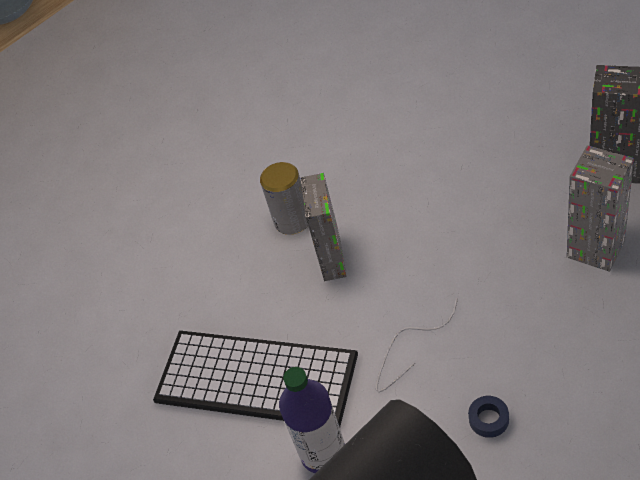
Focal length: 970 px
Prompt: Depth reading at point [269, 401] (feet)? Roughly is fine.
Response: Around 5 feet.

Prompt: Which is the more distant of the box near [598, 207] and point [35, 7]?
Response: The more distant is point [35, 7].

Prompt: Need depth of point [221, 287] from the camera. Report lengths in feet. Roughly is fine.
Response: Estimated at 5 feet.

Prompt: Not the pixel distance, the real one: how far is point [35, 7] from the bottle near [310, 419] (feet)? Roughly is fine.
Response: It comes to 5 feet.

Prompt: please estimate depth for the bottle near [310, 419]
Report lengths in feet. Roughly is fine.
Response: Depth: 4 feet.

Prompt: Distance from the box near [598, 207] to point [299, 165] (feet)? Roughly is fine.
Response: 2 feet

